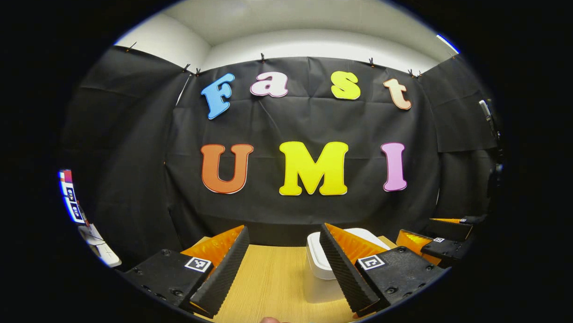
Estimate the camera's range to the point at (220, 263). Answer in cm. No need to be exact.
7 cm.
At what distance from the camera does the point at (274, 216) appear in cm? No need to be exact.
70 cm.
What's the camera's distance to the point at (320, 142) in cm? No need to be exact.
73 cm.
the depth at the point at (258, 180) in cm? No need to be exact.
73 cm.
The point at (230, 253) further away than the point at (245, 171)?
No.
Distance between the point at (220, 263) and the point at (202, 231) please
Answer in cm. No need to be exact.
87 cm.
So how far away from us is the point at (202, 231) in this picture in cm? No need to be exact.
69 cm.
